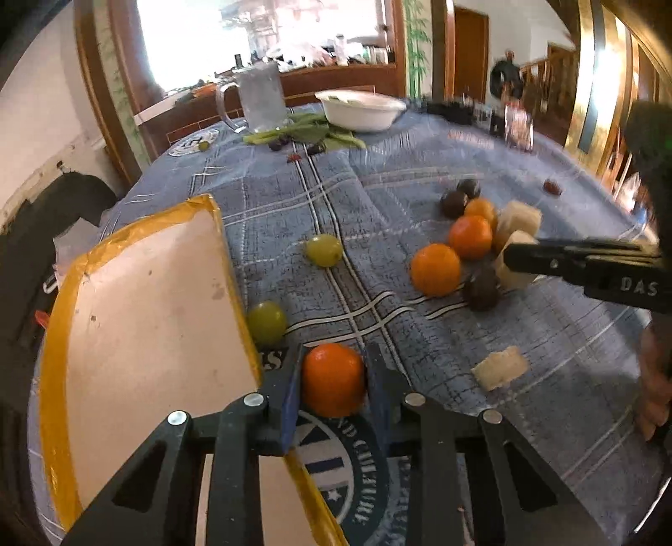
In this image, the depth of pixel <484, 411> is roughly 6.7 cm.
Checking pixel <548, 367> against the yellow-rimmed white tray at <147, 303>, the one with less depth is pixel <548, 367>.
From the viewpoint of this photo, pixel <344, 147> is 32.9 cm away.
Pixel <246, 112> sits 36.9 cm from the camera.
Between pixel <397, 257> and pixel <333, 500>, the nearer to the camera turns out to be pixel <333, 500>.
